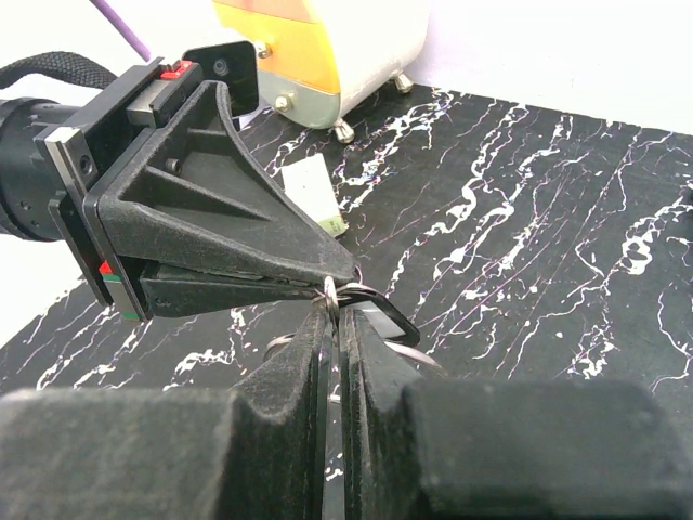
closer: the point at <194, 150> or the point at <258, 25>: the point at <194, 150>
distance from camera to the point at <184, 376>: 430 mm
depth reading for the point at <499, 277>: 406 mm
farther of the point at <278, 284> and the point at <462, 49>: the point at <462, 49>
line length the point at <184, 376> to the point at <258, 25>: 409 mm
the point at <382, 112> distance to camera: 612 mm
